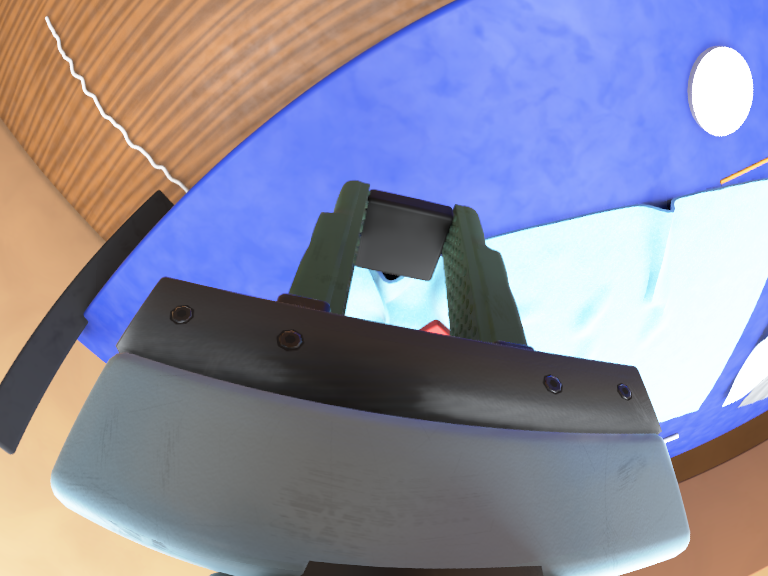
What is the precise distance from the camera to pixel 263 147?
1.073 ft

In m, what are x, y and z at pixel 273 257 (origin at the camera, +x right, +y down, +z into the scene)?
(-0.131, -0.036, 0.419)

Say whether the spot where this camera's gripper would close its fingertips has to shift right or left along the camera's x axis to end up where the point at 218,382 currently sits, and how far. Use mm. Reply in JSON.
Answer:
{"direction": "left", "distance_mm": 35}

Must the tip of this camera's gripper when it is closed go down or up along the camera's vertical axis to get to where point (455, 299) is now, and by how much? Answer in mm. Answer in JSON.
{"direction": "down", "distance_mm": 35}

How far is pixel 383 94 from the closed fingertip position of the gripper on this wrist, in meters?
0.20

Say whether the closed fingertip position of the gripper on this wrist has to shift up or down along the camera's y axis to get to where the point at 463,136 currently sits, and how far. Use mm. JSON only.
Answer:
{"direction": "up", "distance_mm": 107}

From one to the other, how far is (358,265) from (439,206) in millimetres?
43

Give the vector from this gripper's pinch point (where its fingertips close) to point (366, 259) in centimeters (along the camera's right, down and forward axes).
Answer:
(-1.7, 1.9, 0.5)

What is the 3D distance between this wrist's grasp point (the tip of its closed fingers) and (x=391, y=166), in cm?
20.5

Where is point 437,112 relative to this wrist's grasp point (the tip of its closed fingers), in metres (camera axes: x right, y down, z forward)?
(0.038, -0.124, 0.147)

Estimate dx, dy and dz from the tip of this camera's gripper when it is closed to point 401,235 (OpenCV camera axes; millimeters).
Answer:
(-3, 10, -4)

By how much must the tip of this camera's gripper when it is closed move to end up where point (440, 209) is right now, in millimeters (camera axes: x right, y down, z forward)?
(12, 0, -9)

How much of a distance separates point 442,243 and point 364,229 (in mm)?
32

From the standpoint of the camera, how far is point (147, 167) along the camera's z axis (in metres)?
1.15

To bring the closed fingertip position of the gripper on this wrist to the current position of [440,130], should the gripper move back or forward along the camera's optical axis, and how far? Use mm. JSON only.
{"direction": "forward", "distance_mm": 159}

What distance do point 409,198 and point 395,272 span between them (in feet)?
0.11

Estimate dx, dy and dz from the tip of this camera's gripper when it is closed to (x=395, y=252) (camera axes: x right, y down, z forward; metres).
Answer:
(-0.005, 0.016, 0.002)

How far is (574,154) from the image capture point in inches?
12.10

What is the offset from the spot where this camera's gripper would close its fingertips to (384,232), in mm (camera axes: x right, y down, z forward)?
(-10, 9, -5)

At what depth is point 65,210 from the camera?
4.021 feet
